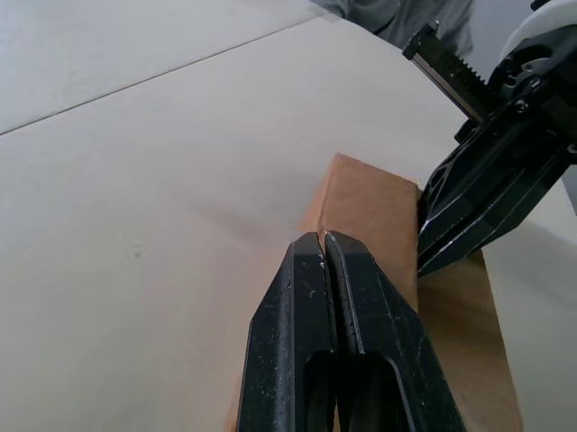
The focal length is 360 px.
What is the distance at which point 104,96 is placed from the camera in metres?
0.228

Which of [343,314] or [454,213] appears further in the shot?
[454,213]

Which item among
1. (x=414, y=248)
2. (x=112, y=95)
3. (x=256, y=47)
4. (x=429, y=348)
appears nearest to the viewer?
(x=429, y=348)

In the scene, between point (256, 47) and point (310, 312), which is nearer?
point (310, 312)

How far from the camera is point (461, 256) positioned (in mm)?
113

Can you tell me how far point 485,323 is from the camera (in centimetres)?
10.9

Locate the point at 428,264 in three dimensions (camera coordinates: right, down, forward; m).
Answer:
(0.043, 0.015, 0.110)

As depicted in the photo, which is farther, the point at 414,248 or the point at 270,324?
the point at 414,248

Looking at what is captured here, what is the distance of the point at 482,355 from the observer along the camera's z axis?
102mm

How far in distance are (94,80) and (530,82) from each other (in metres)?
0.241

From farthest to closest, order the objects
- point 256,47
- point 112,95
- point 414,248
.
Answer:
point 256,47, point 112,95, point 414,248

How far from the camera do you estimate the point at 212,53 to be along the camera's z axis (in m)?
0.312

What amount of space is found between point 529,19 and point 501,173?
7.7cm

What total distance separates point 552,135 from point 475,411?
9.0 cm

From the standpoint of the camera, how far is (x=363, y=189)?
127 mm

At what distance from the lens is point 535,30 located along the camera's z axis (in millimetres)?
138

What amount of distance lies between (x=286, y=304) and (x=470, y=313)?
0.075 m

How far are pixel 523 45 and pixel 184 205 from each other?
16.6 centimetres

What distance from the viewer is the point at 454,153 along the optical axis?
0.413ft

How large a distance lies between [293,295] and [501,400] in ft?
0.239

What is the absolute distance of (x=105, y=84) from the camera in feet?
0.762

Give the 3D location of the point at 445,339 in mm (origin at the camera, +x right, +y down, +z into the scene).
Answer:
(46, 36, 103)

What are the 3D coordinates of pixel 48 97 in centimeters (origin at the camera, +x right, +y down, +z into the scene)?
(-14.2, -6.9, 20.6)
